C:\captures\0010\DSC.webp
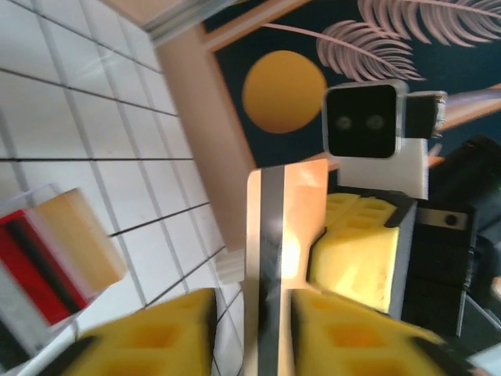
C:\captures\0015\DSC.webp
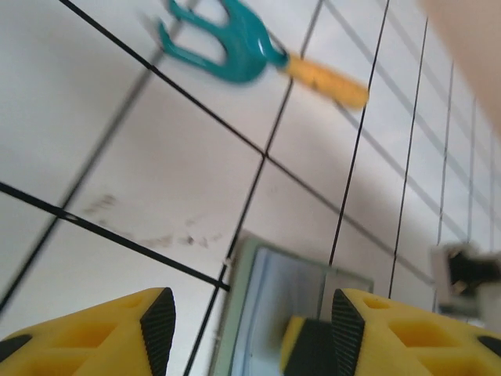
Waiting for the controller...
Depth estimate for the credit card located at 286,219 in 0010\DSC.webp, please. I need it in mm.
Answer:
Approximately 93 mm
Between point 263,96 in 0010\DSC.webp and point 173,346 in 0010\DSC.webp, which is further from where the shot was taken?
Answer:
Point 263,96 in 0010\DSC.webp
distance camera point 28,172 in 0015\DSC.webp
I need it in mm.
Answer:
Approximately 143 mm
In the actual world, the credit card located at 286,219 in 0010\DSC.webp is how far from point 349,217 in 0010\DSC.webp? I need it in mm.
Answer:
Approximately 54 mm
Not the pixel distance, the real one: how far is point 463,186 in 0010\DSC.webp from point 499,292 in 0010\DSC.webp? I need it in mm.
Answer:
Approximately 92 mm
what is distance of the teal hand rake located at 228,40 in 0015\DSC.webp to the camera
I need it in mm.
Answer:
Approximately 220 mm
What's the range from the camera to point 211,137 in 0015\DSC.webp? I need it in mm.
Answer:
Approximately 209 mm
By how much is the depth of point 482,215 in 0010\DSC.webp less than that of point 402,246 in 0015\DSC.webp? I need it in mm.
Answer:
132 mm
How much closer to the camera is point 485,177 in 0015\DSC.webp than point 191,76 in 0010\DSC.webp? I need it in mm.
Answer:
167 mm
